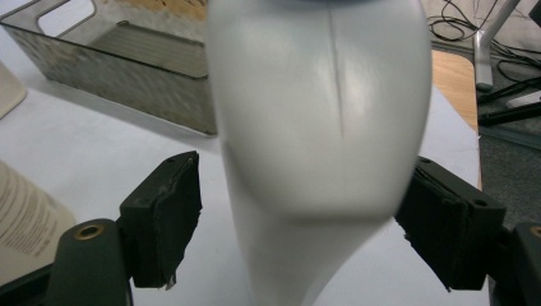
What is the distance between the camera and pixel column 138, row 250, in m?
0.068
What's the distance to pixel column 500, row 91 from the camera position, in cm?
127.1
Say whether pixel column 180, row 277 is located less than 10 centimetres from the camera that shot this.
no
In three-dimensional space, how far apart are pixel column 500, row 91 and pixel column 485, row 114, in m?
0.255
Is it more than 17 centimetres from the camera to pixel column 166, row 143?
yes
